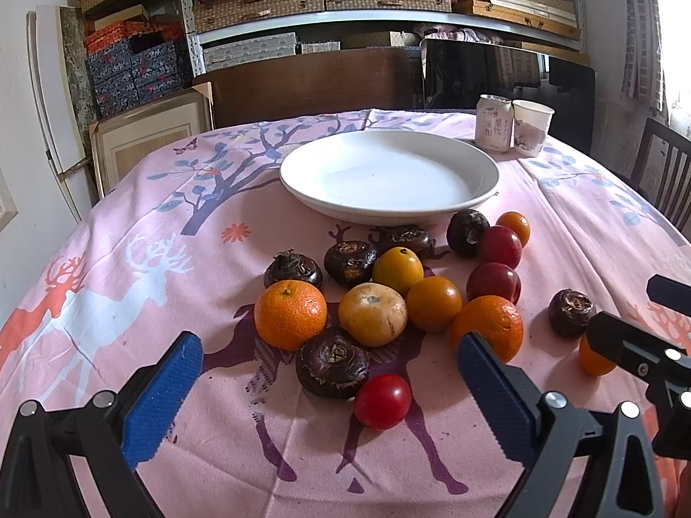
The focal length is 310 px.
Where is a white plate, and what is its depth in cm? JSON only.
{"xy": [362, 176], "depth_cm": 37.5}
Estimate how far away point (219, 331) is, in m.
0.211
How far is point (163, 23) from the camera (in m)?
1.244
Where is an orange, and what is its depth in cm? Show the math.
Pixel: (292, 311)
Opposite edges: (259, 336), (319, 291)
Size in pixels = sqrt((319 - 259)^2 + (336 - 291)^2) = 75 px
Real size: about 4.7 cm
Depth = focal length * real size / size in pixels = 310 * 4.7 / 75 = 19.4 cm
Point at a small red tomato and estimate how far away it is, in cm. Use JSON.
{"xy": [382, 406], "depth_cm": 13.5}
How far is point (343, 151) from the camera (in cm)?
43.0
